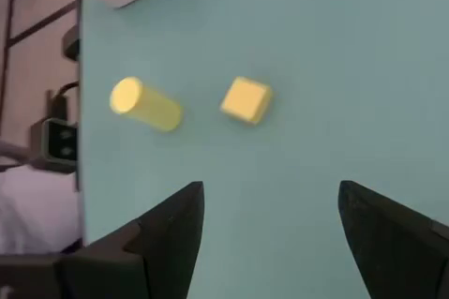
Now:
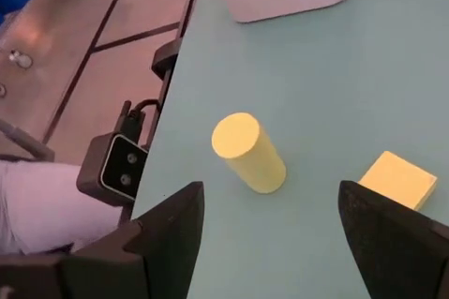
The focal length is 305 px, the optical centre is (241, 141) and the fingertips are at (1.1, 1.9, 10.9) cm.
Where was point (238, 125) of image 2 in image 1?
[127, 85]
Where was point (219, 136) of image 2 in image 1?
[115, 96]
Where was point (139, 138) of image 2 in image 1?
[67, 118]
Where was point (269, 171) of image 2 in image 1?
[168, 114]
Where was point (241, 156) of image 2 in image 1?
[134, 107]
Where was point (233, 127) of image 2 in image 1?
[125, 88]
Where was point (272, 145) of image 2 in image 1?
[160, 94]
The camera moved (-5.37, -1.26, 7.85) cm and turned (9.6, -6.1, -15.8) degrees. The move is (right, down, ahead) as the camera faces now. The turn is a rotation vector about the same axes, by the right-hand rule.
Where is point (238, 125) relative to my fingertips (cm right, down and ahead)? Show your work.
Same point in image 1: (127, 85)
Lens distortion: small
Corrected for the turn = (127, 85) rotated by (-9.6, 6.1, 15.8) degrees = (176, 114)
Parallax in x = 176 − 238 = -62 px
Pixels from centre = 176 − 241 = -65 px
Depth = (focal length × move right − pixels from centre × move ahead) / parallax = (305 × (-5.37) − (-65) × 7.85) / (-62) = (-1637.85 − (-510.25)) / (-62) = -1127.6 / (-62) = 18.2 cm
Right of the camera = (x − centre x) × depth / focal length = (238 − 241) × 18.2 / 305 = -0.2 cm
Down from the camera = (y − centre y) × depth / focal length = (125 − 141) × 18.2 / 305 = -1.0 cm
Offset = (right, down, depth) − fingertips = (-0.2, -1.0, 18.2) − (1.1, 1.9, 10.9) = (-1.3, -2.9, 7.3) cm
Between the fingers? no
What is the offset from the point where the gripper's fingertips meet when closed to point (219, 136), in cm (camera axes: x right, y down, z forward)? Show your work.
Same point in image 1: (115, 96)
Lens distortion: small
Corrected for the turn = (115, 96) rotated by (-9.6, 6.1, 15.8) degrees = (162, 121)
Parallax in x = 162 − 219 = -57 px
Pixels from centre = 162 − 241 = -79 px
Depth = (focal length × move right − pixels from centre × move ahead) / parallax = (305 × (-5.37) − (-79) × 7.85) / (-57) = (-1637.85 − (-620.15)) / (-57) = -1017.7 / (-57) = 17.9 cm
Right of the camera = (x − centre x) × depth / focal length = (219 − 241) × 17.9 / 305 = -1.3 cm
Down from the camera = (y − centre y) × depth / focal length = (136 − 141) × 17.9 / 305 = -0.3 cm
Offset = (right, down, depth) − fingertips = (-1.3, -0.3, 17.9) − (1.1, 1.9, 10.9) = (-2.4, -2.2, 7.0) cm
Between the fingers? no
